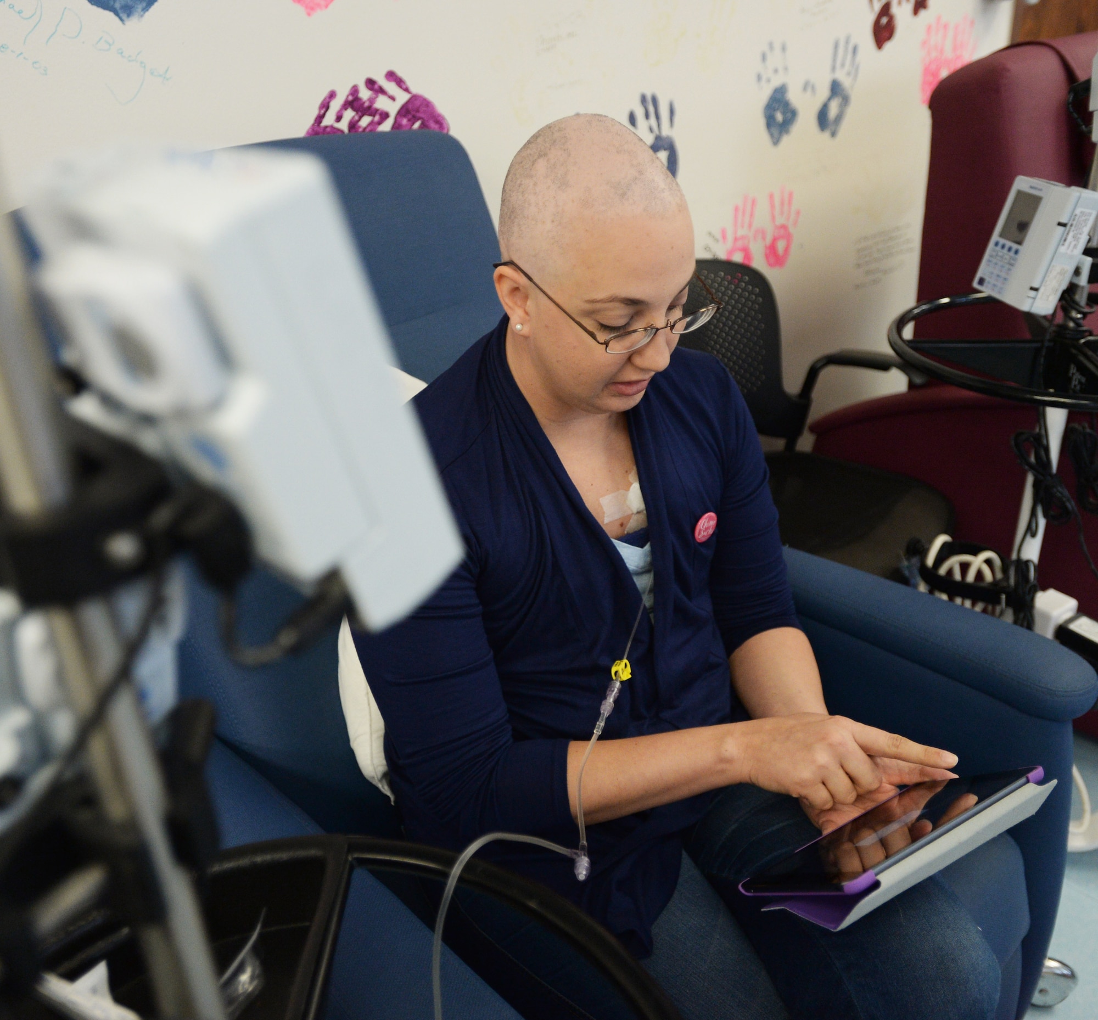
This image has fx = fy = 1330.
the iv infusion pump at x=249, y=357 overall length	21.4 cm
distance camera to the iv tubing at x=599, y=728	106.2 cm
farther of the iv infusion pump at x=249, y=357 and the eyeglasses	the eyeglasses
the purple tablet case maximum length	22.4 cm
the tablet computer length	23.3 cm
